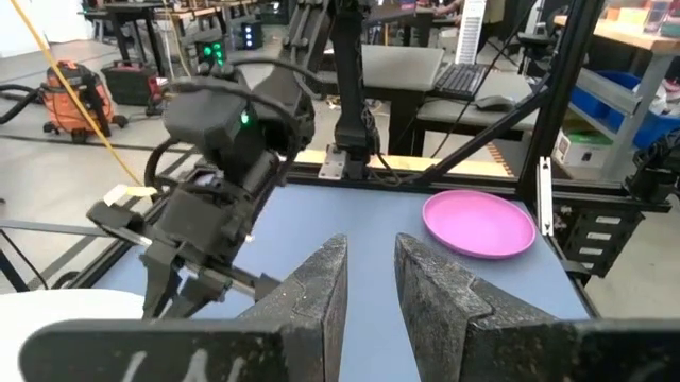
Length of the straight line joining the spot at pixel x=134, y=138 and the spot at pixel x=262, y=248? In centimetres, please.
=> ~320.3 cm
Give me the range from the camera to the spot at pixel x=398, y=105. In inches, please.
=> ~39.5 in
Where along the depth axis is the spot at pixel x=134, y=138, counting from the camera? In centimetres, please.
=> ~316.7 cm
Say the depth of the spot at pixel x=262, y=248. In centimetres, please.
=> ~58.8 cm
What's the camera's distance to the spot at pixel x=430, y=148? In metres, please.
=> ~1.066 m
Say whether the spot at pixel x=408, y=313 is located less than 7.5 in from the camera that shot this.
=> yes
